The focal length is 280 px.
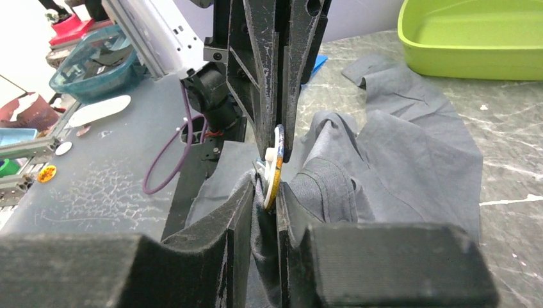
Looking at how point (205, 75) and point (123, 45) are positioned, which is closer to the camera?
point (205, 75)

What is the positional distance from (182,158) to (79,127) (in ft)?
1.28

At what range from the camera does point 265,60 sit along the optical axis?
0.14m

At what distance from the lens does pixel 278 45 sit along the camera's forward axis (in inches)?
5.58

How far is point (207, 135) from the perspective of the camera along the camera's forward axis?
57.9 centimetres

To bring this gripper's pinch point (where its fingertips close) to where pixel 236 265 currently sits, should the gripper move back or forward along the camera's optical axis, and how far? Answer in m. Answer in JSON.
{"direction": "back", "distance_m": 0.064}

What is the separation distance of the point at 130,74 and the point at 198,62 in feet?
1.40

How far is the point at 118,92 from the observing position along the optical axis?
783 mm

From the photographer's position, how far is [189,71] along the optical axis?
469 millimetres

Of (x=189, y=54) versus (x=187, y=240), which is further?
(x=189, y=54)

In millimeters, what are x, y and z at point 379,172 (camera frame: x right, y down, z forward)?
(156, 31, 420)

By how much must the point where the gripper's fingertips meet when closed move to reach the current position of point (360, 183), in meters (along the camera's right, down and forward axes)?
(0.129, 0.026, 0.257)

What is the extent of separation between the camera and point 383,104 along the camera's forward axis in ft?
1.72

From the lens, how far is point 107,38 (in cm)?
109.8

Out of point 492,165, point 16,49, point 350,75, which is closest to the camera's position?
point 492,165

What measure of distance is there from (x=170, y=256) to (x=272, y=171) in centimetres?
8.9

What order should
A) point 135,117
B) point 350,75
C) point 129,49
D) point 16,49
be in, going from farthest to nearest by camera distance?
point 16,49 > point 129,49 > point 135,117 > point 350,75

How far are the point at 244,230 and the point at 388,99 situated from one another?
494mm

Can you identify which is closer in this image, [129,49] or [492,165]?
[492,165]

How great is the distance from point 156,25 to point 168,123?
0.862ft

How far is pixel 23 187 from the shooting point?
0.62m

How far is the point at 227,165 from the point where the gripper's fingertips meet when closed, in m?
0.36

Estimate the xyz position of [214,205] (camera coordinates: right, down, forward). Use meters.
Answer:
(-0.103, 0.088, 0.461)

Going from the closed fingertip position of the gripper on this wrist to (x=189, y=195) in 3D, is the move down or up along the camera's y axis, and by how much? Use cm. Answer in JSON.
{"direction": "down", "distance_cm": 5.7}

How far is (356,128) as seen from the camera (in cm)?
50.7

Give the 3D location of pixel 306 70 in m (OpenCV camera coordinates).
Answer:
(0.021, -0.058, 0.196)

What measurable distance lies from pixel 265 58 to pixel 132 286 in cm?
12.5
